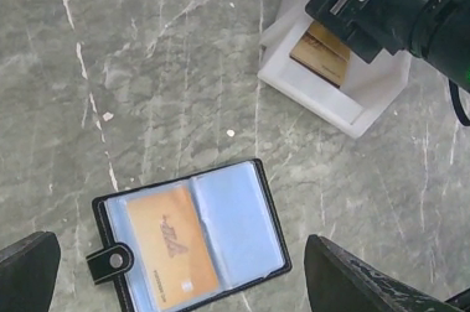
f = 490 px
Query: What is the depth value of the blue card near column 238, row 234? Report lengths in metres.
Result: 0.404
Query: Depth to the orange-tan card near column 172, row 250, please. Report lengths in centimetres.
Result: 37.5
